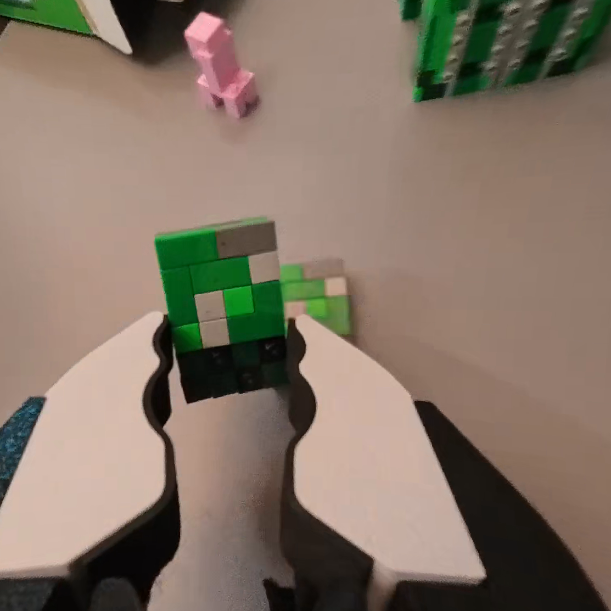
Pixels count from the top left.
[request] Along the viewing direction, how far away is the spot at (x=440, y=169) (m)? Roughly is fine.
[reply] Approximately 0.21 m
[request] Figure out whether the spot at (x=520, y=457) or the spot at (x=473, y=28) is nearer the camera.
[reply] The spot at (x=520, y=457)
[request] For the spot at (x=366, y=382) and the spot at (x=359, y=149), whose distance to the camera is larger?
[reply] The spot at (x=359, y=149)
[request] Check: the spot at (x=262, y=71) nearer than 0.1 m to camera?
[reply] Nope
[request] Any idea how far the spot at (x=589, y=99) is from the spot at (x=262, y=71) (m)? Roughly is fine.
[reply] Approximately 0.14 m
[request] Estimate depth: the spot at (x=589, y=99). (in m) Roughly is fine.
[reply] Approximately 0.22 m
